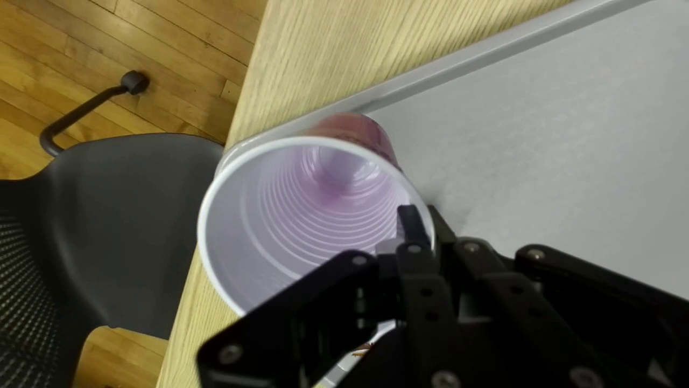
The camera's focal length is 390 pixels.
What depth would a depth sensor at the camera report for the dark chair at (145, 226), in cm? It's roughly 75.1 cm from the lens.
How far is point (103, 231) from the dark chair at (145, 226), in cm? The distance is about 9.6 cm.
So how far away from us is point (597, 200) in this picture, in cm? It's 31.7 cm away.
What is the direct line distance between point (597, 200) and the white-lined cup at (253, 221), in cm? I get 27.9 cm.
Between point (442, 110) and point (401, 96), how far is it, in cm? Just about 3.5 cm.
